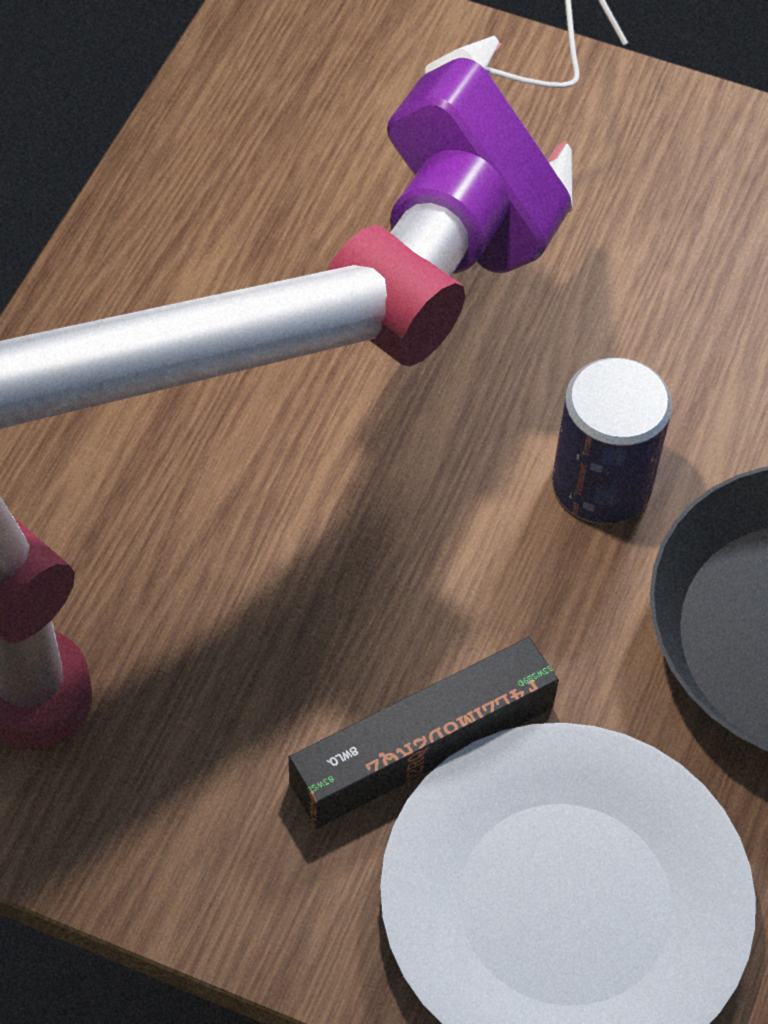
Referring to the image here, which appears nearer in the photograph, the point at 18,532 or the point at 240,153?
the point at 18,532

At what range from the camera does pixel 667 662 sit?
140.2cm

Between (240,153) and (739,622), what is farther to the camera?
(240,153)

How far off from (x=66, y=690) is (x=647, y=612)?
41.1cm

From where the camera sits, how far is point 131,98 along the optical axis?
275.4cm

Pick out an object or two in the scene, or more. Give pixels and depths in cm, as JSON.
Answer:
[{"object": "can", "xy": [611, 440], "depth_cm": 142.3}]

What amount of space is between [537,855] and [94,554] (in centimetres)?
38.4

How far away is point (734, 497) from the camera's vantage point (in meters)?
1.489

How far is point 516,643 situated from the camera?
1.410 meters

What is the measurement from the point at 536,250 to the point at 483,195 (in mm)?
68

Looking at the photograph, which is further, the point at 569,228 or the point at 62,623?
the point at 569,228

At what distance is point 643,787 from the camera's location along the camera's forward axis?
1387mm

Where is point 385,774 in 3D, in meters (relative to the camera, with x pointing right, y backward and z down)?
(0.001, -1.368, 0.173)

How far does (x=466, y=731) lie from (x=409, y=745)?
42 millimetres

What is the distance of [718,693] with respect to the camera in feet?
4.715

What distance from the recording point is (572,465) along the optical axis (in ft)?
4.820

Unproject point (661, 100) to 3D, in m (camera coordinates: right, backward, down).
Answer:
(0.232, -1.741, -0.344)

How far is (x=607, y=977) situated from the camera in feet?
4.349
